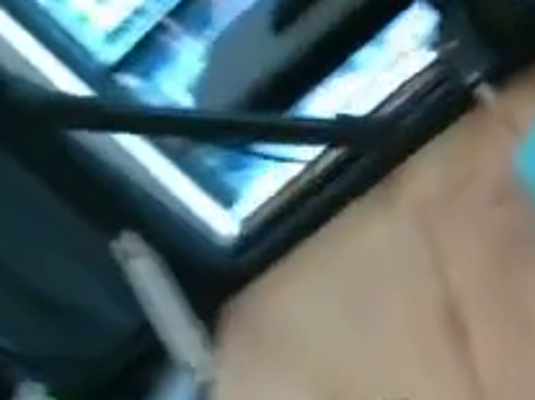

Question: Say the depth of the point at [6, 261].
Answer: Approx. 308.5cm

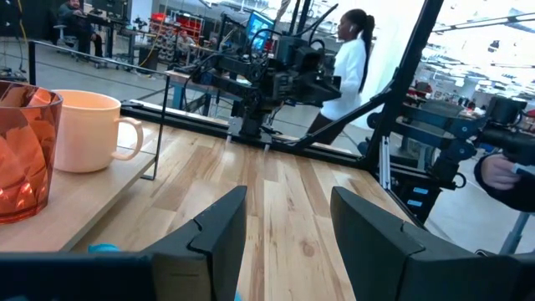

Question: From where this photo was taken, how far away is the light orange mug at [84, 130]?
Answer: Approx. 31.6cm

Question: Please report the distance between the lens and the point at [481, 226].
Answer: Approx. 277.4cm

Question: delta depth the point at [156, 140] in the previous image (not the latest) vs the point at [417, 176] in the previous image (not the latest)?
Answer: Approx. 11.6cm

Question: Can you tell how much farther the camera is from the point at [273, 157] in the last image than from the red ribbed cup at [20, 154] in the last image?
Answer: Approx. 49.4cm

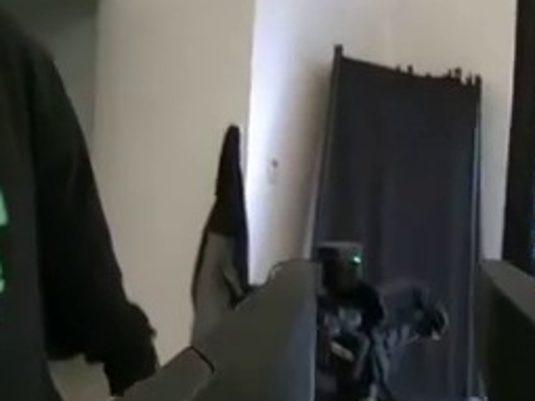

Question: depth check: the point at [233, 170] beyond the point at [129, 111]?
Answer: No

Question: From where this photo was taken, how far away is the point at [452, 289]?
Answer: Approx. 333.9cm

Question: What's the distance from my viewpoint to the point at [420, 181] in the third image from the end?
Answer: Approx. 66.6cm

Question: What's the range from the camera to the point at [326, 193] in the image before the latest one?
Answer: Approx. 59.9cm

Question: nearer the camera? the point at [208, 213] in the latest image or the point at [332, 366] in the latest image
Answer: The point at [332, 366] in the latest image

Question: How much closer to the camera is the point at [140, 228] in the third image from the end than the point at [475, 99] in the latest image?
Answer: 266.0cm

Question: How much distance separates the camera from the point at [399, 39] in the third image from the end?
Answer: Approx. 101.4cm

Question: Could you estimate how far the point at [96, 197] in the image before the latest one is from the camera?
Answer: Approx. 31.3cm

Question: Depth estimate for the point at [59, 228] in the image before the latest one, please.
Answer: Approx. 26.0cm

